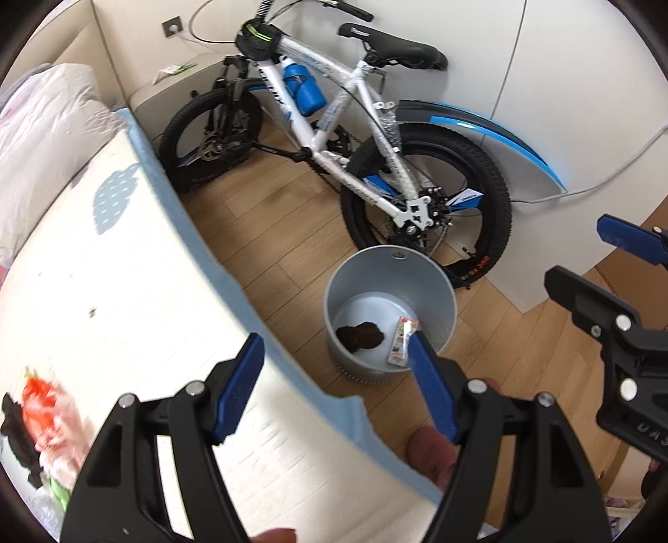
1. the depth at the spot at column 325, row 391 in centimeters? Answer in a sentence.
The spot at column 325, row 391 sits 60.0 cm from the camera.
2. Would you say the spot at column 548, row 332 or the spot at column 458, row 120 is farther from the camera? Answer in a sentence.
Of the spot at column 548, row 332 and the spot at column 458, row 120, the more distant from the viewpoint is the spot at column 548, row 332.
3. How far into the scene is the spot at column 154, row 377, counting from the camera in centimeters? Answer in a sentence.
In this image, the depth of the spot at column 154, row 377 is roughly 15.4 cm.
4. Distance of the spot at column 360, row 369 from the lens in centimeters? Answer in a sentence.
The spot at column 360, row 369 is at a depth of 40.2 cm.
5. Checking: how far is the spot at column 360, row 369 from the spot at column 548, row 332 in centimeters? Answer in a sentence.
In the real scene, the spot at column 360, row 369 and the spot at column 548, row 332 are separated by 72.0 cm, point to point.
6. The spot at column 265, row 273 vs the spot at column 360, row 364, which is nearer the lens? Answer in a sentence.
Of the spot at column 265, row 273 and the spot at column 360, row 364, the camera is closer to the spot at column 360, row 364.
